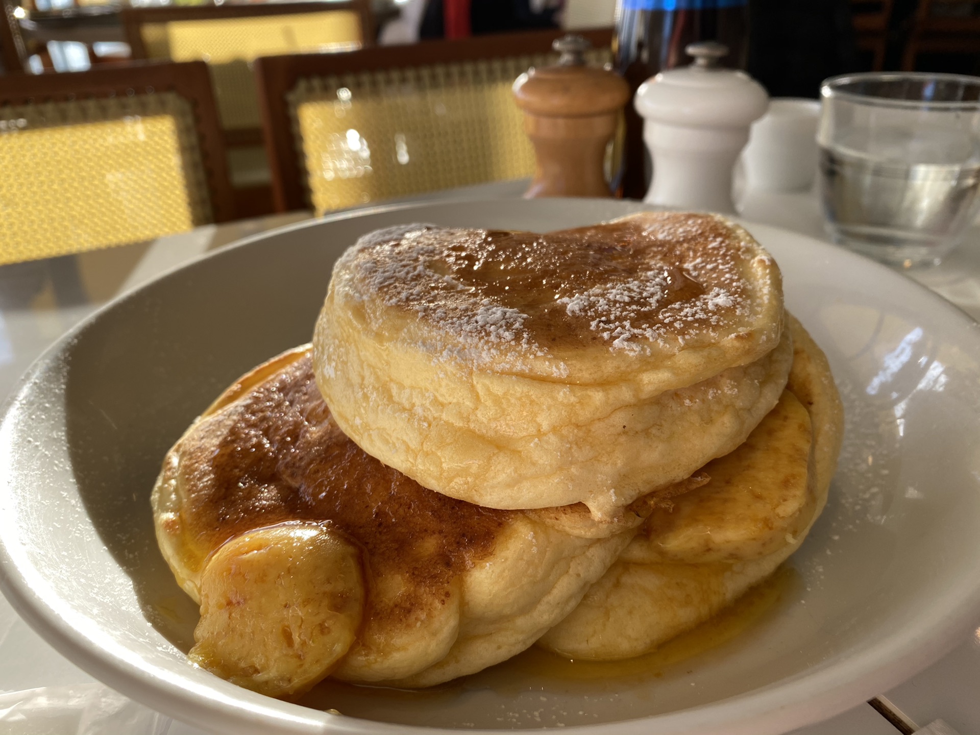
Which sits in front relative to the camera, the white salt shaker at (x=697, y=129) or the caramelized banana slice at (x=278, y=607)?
the caramelized banana slice
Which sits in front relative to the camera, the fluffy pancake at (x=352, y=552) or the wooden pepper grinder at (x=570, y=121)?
the fluffy pancake
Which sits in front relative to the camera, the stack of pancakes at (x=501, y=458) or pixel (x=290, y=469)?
the stack of pancakes at (x=501, y=458)
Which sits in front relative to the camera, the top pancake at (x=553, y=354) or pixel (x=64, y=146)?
the top pancake at (x=553, y=354)
